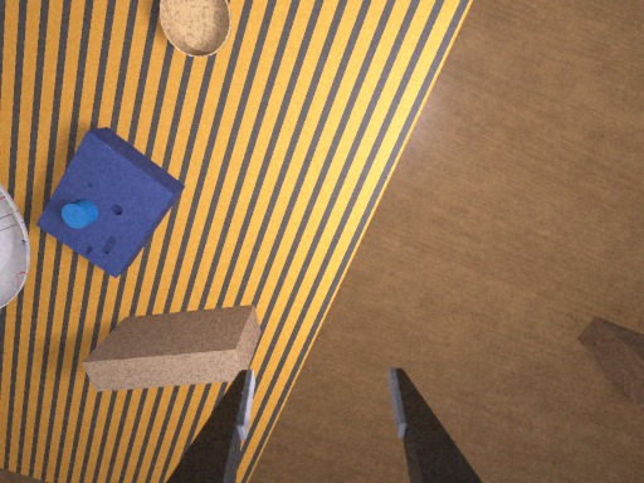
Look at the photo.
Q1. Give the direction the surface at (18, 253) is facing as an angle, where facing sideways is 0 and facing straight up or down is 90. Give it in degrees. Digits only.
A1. 66

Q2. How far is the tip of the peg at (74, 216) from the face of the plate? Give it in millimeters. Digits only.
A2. 18

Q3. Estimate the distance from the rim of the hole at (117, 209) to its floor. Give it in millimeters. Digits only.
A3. 9

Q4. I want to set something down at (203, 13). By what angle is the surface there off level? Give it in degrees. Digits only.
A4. 0

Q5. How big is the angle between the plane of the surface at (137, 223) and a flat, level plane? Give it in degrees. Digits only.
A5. 0

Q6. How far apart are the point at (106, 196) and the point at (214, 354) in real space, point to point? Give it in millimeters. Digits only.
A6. 204

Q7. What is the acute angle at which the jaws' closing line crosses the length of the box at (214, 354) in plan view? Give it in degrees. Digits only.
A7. 8

